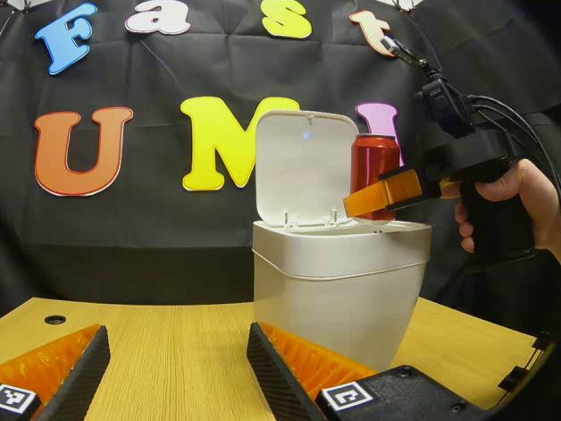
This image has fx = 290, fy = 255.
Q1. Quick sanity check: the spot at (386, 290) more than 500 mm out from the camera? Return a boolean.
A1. False

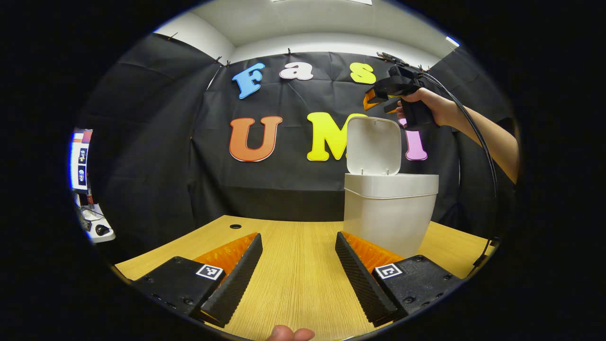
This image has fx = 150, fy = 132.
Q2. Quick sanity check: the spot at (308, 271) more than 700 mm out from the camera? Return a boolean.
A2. False

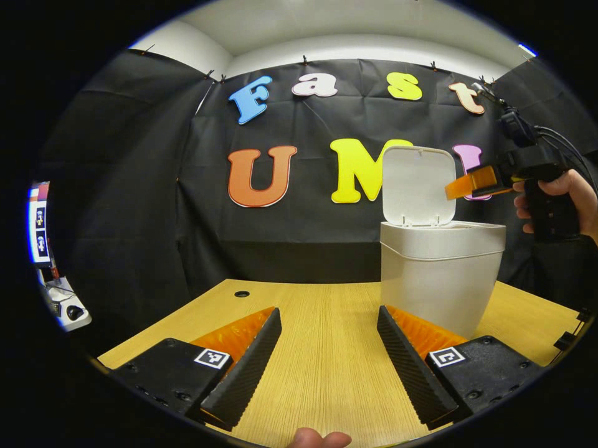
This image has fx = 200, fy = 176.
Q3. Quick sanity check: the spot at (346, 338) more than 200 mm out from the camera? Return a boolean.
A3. True

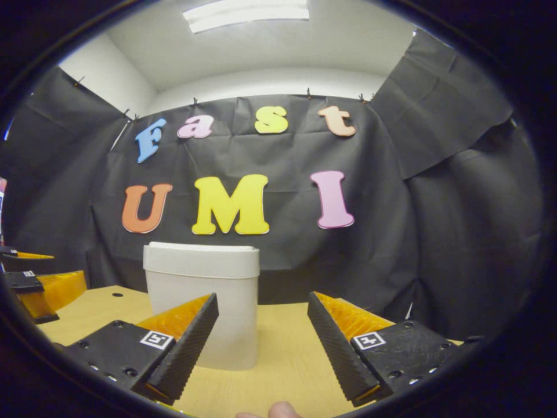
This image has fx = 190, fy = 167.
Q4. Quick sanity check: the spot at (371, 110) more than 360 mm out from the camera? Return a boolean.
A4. True

